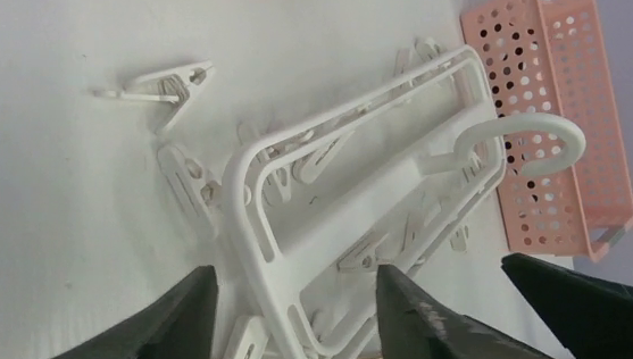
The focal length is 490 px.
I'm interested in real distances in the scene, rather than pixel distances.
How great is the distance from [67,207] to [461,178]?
33.3 cm

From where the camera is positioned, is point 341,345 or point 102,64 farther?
point 341,345

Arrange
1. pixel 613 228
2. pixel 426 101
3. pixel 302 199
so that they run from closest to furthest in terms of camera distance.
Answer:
pixel 302 199 < pixel 426 101 < pixel 613 228

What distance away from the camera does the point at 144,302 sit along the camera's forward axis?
0.24 metres

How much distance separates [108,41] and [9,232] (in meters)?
0.11

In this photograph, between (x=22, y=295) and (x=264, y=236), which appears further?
(x=264, y=236)

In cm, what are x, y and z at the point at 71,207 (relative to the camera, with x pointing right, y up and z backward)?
(-11.3, -1.3, -22.0)

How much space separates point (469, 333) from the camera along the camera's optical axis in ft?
0.30

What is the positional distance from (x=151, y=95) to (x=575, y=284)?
237 millimetres

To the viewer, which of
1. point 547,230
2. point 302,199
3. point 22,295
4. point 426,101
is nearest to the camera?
point 22,295

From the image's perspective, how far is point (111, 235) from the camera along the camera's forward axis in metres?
0.23

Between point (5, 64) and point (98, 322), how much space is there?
0.398 feet

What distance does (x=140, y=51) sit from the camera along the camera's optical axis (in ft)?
0.85

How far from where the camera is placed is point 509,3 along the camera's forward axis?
50.4cm

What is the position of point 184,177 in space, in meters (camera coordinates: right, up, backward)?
(-0.071, 0.001, -0.263)

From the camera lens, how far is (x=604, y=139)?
63.9 cm

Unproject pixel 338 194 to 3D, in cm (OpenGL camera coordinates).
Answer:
(1.5, -1.1, -35.5)

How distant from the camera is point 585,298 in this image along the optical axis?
247mm

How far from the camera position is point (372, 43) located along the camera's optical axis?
0.41 meters

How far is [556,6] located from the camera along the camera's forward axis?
619 mm

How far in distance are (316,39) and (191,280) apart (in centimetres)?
27.4

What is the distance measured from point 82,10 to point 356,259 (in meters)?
0.23

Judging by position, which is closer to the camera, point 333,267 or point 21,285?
point 21,285
